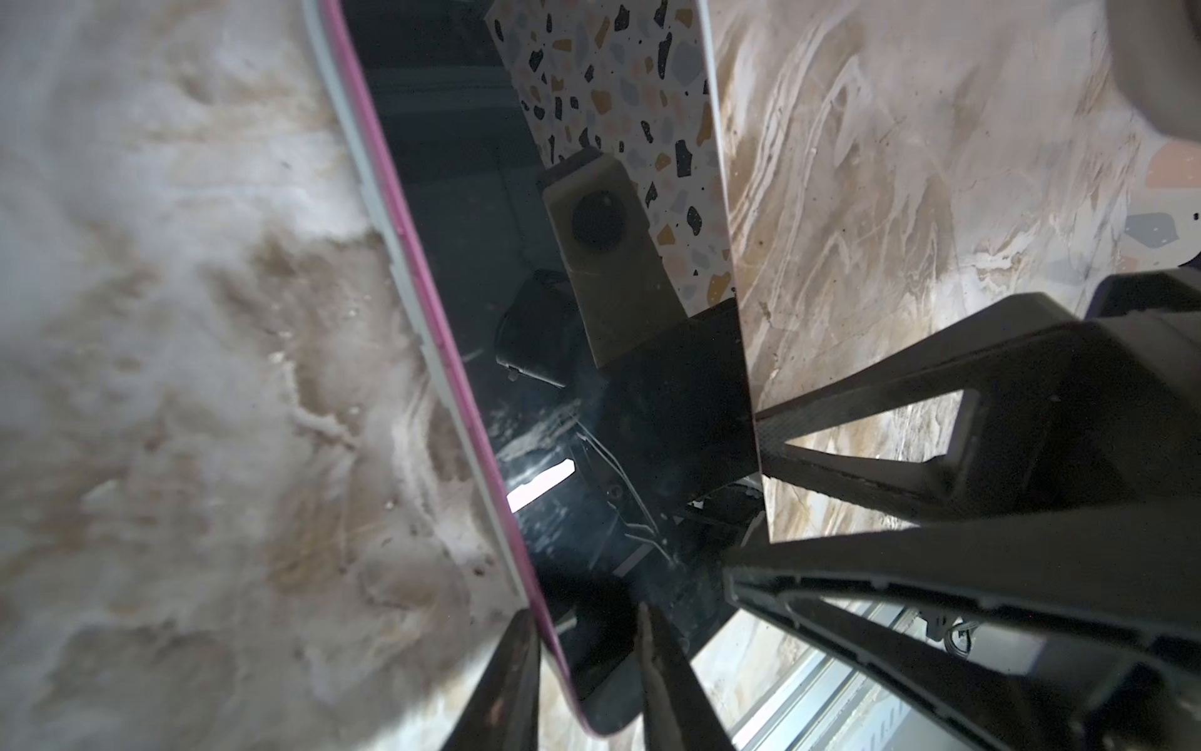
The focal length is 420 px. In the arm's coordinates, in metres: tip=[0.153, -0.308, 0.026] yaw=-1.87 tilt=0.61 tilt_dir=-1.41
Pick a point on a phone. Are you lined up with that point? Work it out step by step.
Phone: pixel (485, 97)
Going straight down, the gripper lands at: (575, 623)
Offset right in the picture ≈ -0.013 m
Offset up in the picture ≈ 0.104 m
Picture right, in the arm's axes = (cos(yaw), sin(yaw)) = (cos(-1.87), sin(-1.87)) = (-0.295, -0.956)
Picture up, in the arm's axes = (-sin(yaw), cos(yaw)) = (0.956, -0.295)
Move = offset right × picture right + offset up × picture up = -0.013 × (-0.295, -0.956) + 0.104 × (0.956, -0.295) = (0.103, -0.018) m
New position = tip + move = (0.153, -0.308) + (0.103, -0.018) = (0.256, -0.326) m
Length of the move = √(0.103² + (-0.018)²) = 0.105 m
Lined up (within 0.02 m)? 0.105 ≥ 0.02, so no
